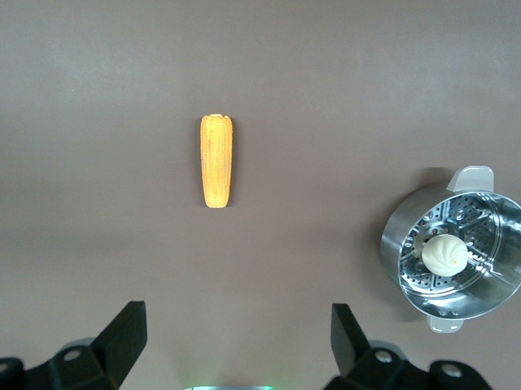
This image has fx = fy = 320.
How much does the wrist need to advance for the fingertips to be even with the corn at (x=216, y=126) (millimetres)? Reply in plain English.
The forward distance from the fingertips along the gripper's axis to the corn at (x=216, y=126) is 346 millimetres.
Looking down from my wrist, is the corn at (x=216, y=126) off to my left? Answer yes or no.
Yes.
